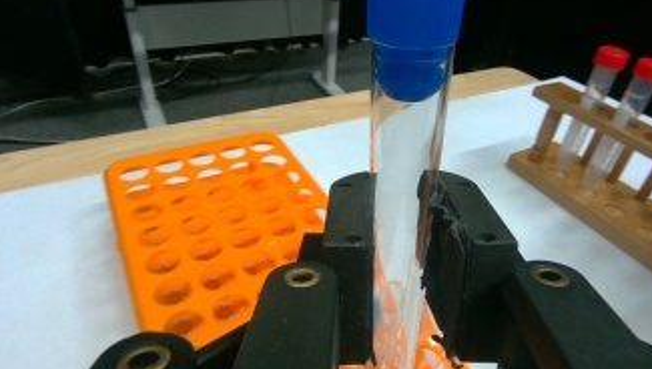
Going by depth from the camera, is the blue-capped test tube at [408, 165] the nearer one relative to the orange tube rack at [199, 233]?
Yes
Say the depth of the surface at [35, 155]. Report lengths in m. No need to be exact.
0.43 m
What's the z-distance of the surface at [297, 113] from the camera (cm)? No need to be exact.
52 cm
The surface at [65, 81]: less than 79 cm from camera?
No
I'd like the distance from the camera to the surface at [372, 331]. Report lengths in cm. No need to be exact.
9 cm
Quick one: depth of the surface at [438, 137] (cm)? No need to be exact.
7 cm
